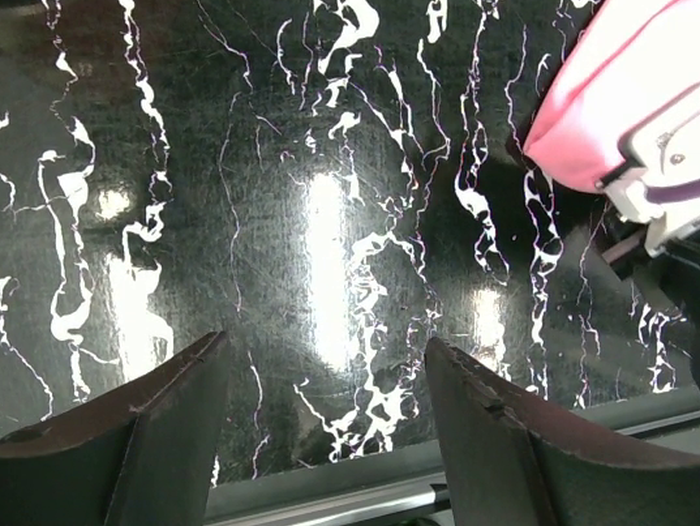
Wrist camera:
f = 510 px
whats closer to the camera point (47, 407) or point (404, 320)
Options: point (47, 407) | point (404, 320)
point (47, 407)

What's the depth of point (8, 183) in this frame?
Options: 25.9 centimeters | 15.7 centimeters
25.9 centimeters

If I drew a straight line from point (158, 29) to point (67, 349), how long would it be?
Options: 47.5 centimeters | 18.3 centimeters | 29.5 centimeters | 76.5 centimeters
18.3 centimeters

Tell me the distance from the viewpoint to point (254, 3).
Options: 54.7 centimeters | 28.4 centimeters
28.4 centimeters

